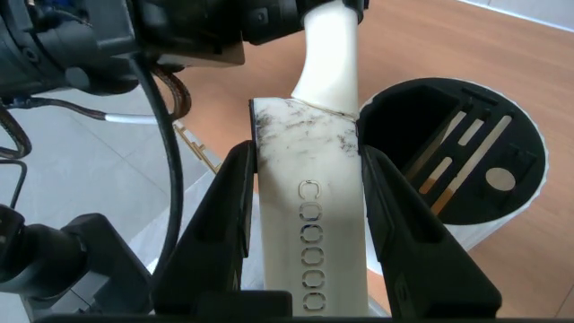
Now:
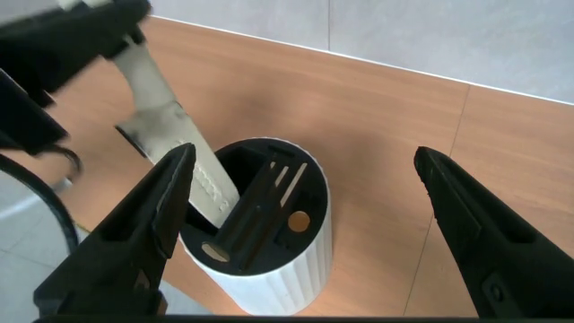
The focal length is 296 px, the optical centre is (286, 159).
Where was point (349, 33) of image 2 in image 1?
out of view
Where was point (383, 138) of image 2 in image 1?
[553, 113]
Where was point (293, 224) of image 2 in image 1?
[493, 181]
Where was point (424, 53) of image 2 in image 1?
out of view
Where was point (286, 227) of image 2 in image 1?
[485, 181]
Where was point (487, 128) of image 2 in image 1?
out of view
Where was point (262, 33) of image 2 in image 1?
out of view
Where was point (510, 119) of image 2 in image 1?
out of view
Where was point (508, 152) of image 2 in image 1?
out of view
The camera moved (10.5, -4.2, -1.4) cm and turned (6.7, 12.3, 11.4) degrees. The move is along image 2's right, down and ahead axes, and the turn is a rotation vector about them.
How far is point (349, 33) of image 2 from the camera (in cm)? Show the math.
Same point in image 1: out of view, so can't triangulate
Depth by eye: about 62.1 cm
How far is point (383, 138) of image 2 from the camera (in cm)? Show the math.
Same point in image 1: (553, 113)
Lens distortion: small
With the camera's turn undone = (553, 113) rotated by (-6.7, -12.3, -11.4) degrees = (444, 114)
Parallax in x = 444 - 383 = 61 px
Pixels from centre = 444 - 286 = 158 px
Depth = (focal length * move right - pixels from centre * move ahead) / parallax = (296 * 10.5 - 158 * (-1.4)) / 61 = (3108 - (-221.2)) / 61 = 3329.2 / 61 = 54.6 cm
